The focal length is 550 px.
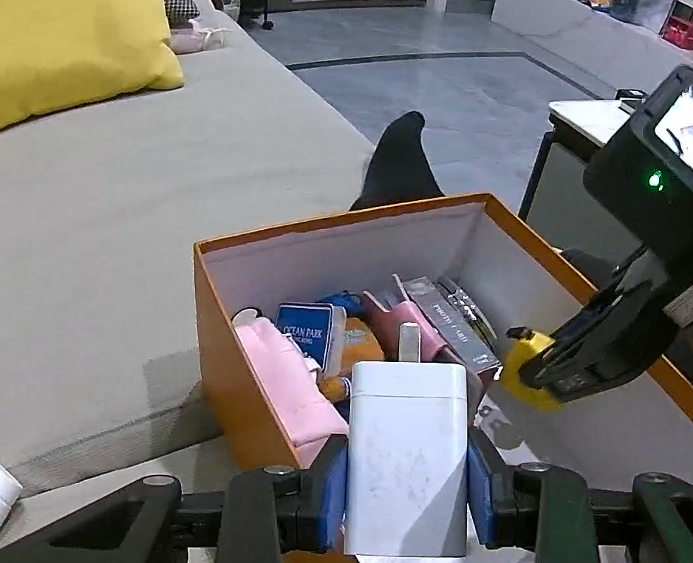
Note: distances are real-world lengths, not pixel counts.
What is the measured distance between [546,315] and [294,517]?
0.292 meters

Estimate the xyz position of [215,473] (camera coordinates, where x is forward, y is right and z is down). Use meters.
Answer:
(0.322, -0.084, 0.117)

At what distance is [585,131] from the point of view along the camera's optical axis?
79.0 centimetres

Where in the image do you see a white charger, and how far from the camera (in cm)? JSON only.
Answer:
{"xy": [407, 455], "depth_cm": 13.3}

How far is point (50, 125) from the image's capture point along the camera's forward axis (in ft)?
1.990

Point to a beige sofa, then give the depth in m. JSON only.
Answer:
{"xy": [60, 233], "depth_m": 0.460}

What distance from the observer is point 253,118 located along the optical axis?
0.659 m

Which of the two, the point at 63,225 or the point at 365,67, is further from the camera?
the point at 365,67

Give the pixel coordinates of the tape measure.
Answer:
[513,383]

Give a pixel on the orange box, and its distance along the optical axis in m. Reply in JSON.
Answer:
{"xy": [230, 338], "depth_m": 0.254}

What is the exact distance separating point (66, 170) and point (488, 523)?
57.5 cm

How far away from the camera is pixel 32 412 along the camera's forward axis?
0.327m

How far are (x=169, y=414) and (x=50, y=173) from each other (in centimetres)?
34.7

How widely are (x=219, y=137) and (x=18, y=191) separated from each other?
236 millimetres

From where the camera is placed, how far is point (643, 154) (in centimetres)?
15.8

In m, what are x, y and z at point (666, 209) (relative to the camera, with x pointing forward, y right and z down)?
(0.162, 0.106, -0.026)

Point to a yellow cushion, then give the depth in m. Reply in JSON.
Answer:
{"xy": [15, 27], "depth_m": 0.590}

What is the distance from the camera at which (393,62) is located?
1.972 m

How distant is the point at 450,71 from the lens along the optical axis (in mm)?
1977

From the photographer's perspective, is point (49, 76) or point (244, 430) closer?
point (244, 430)

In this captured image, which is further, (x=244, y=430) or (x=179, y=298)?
(x=179, y=298)

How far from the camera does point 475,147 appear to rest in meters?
1.535
